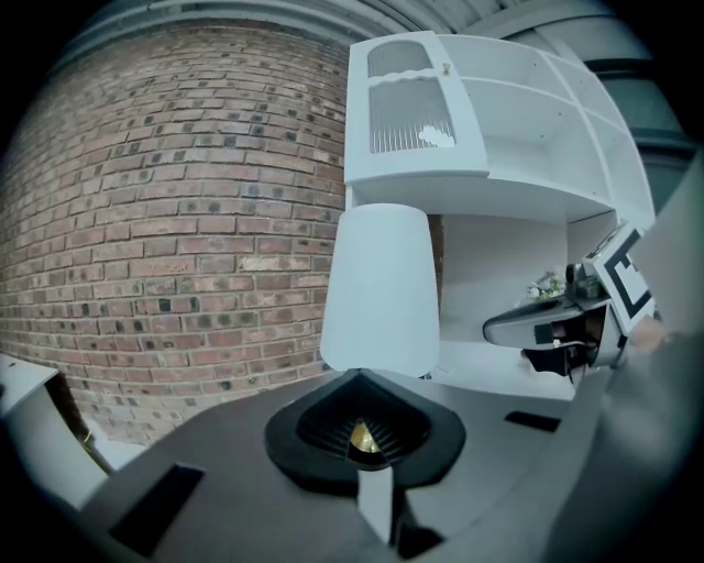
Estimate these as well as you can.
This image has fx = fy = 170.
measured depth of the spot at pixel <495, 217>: 72.4 centimeters.
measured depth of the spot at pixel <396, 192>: 36.2 centimeters.
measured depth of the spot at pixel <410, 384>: 8.3 centimeters.
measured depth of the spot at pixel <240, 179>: 40.1 centimeters.
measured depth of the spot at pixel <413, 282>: 15.3 centimeters.
